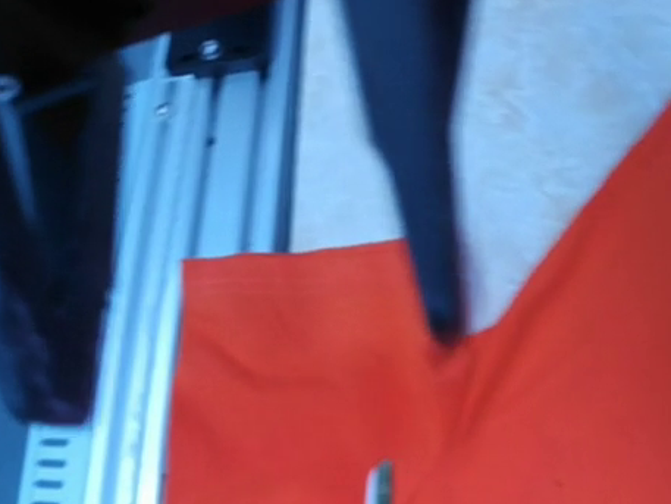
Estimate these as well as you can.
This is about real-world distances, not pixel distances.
How far is the spot at pixel <43, 456> from the spot at pixel <357, 347>? Tell me briefly.
roughly 173 mm
For this image, determine the depth of the spot at pixel <235, 33>. Tell me briefly.
I'd say 440 mm.
Where along the depth axis is the spot at pixel <645, 184>, counting from the camera? Tell me briefly.
The camera is 338 mm from the spot at pixel <645, 184>.
